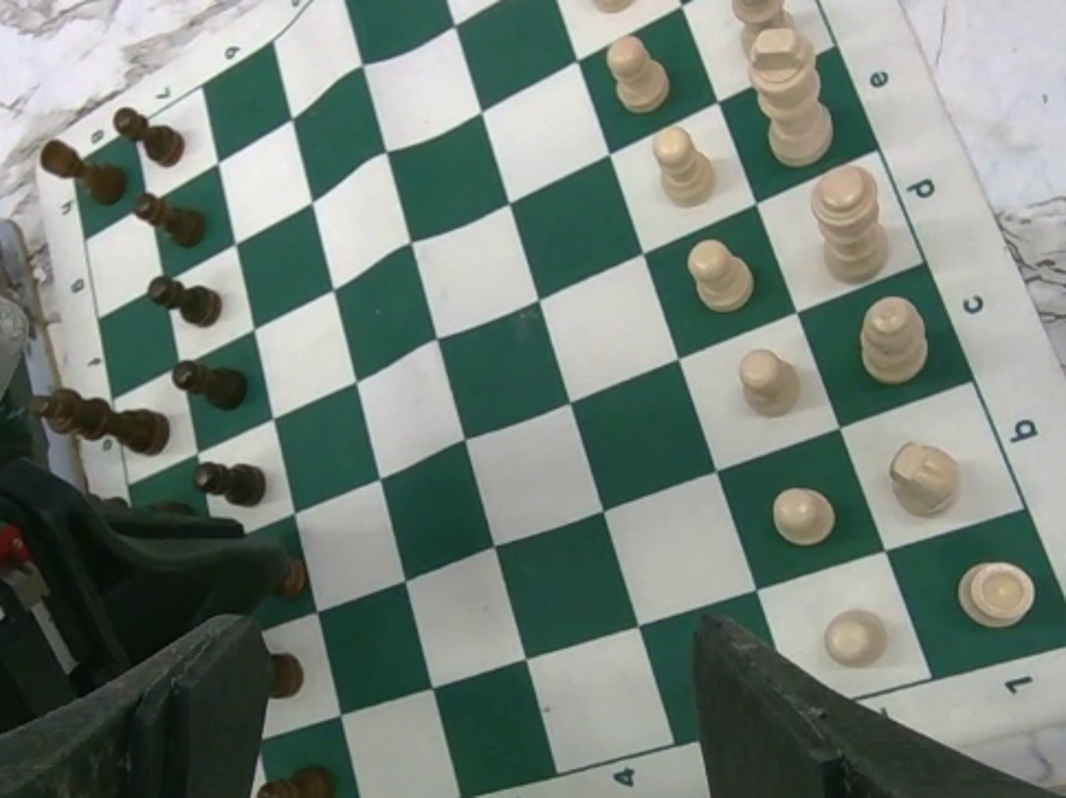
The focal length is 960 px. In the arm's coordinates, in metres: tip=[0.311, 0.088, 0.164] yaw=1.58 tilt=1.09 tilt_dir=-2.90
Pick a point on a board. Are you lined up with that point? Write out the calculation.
Board: pixel (519, 456)
Where the gripper would land, going straight down: (697, 656)
Error right in the picture ≈ -0.054 m
Error up in the picture ≈ 0.066 m
Picture right, in the arm's axes = (cos(yaw), sin(yaw)) = (cos(1.58), sin(1.58)) = (-0.009, 1.000)
Picture up, in the arm's axes = (-sin(yaw), cos(yaw)) = (-1.000, -0.009)
Move = error right × picture right + error up × picture up = -0.054 × (-0.009, 1.000) + 0.066 × (-1.000, -0.009) = (-0.066, -0.055) m
Goal = tip + move = (0.311, 0.088) + (-0.066, -0.055) = (0.245, 0.033) m
Length of the move = √((-0.066)² + (-0.055)²) = 0.086 m
Lined up (within 0.02 m)? 0.086 ≥ 0.02, so no
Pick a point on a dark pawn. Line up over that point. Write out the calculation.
Dark pawn: pixel (234, 482)
Where the gripper would land, going straight down: (697, 656)
Error right in the picture ≈ -0.159 m
Error up in the picture ≈ 0.063 m
Picture right, in the arm's axes = (cos(yaw), sin(yaw)) = (cos(1.58), sin(1.58)) = (-0.009, 1.000)
Picture up, in the arm's axes = (-sin(yaw), cos(yaw)) = (-1.000, -0.009)
Move = error right × picture right + error up × picture up = -0.159 × (-0.009, 1.000) + 0.063 × (-1.000, -0.009) = (-0.062, -0.160) m
Goal = tip + move = (0.311, 0.088) + (-0.062, -0.160) = (0.249, -0.072) m
Length of the move = √((-0.062)² + (-0.160)²) = 0.172 m
Lined up before the move (within 0.02 m)? 0.172 ≥ 0.02, so no
